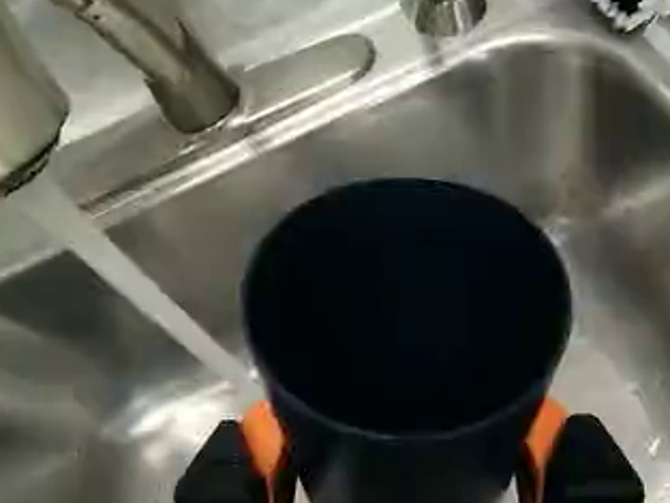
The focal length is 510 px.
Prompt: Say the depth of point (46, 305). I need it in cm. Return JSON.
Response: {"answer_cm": 42.9}

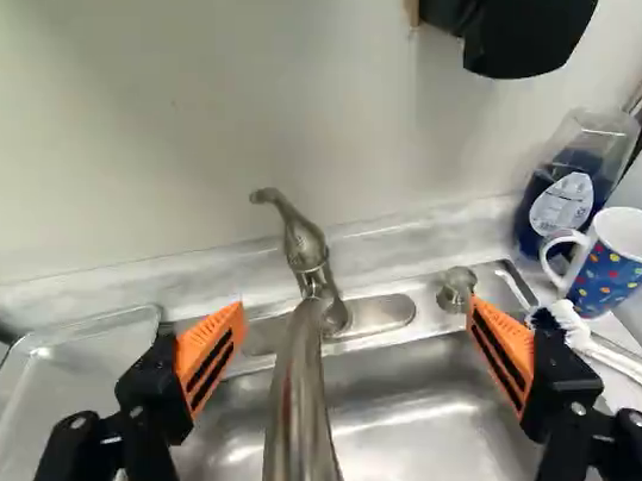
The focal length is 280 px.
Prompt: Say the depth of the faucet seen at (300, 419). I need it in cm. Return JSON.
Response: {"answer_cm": 17.4}

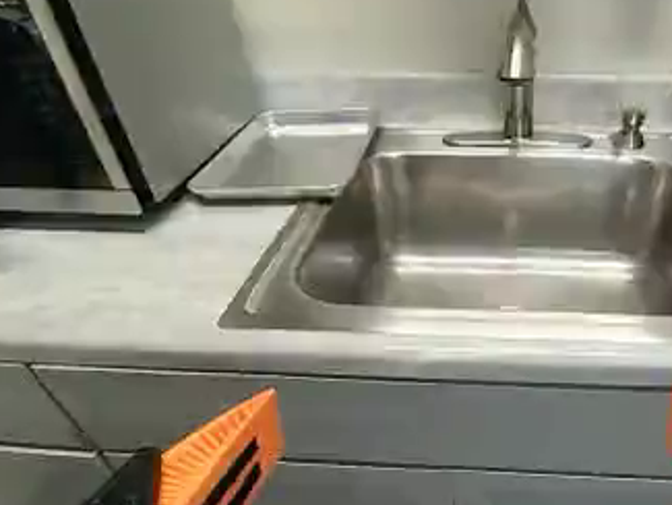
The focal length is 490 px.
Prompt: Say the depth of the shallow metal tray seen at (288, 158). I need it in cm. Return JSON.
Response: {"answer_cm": 88.7}

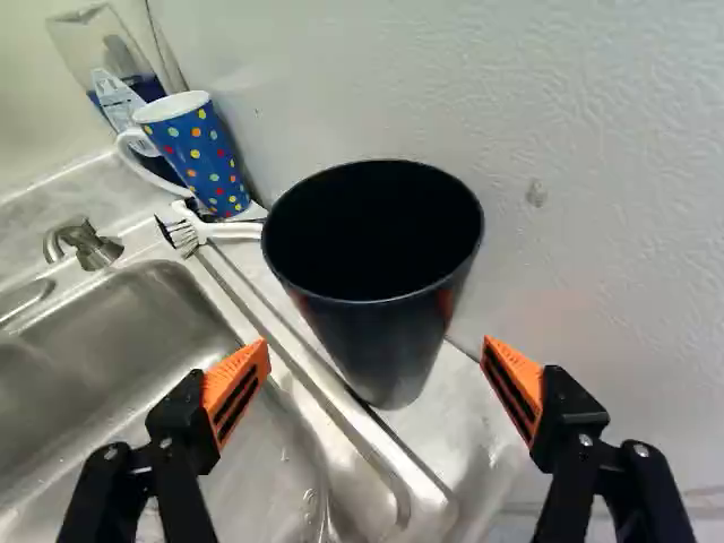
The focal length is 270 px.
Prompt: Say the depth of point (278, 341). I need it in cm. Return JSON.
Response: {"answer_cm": 26.7}

